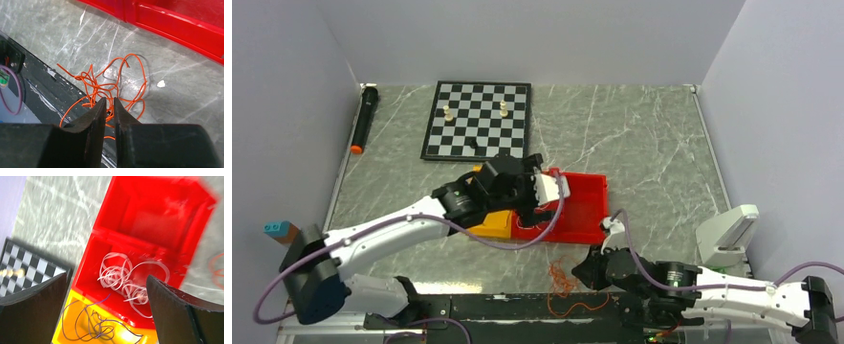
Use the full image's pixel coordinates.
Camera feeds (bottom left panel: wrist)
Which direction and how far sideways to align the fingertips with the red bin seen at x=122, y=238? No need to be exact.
23 mm to the right
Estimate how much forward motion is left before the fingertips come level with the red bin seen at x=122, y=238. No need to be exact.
96 mm
